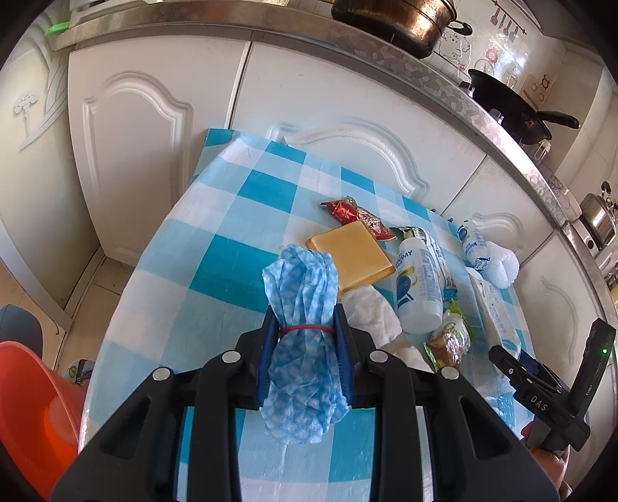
The z-distance from the camera to the point at x=155, y=264 is one hundred forty-six millimetres.
From where the picture was taken, the point at x=320, y=227 is about two hundred thirty-six millimetres away.
Weighing the point at x=269, y=404 against the point at x=131, y=170 for camera distance, the nearer is the point at x=269, y=404.
Looking through the camera, the point at x=189, y=359 is about one hundred eighteen millimetres away.
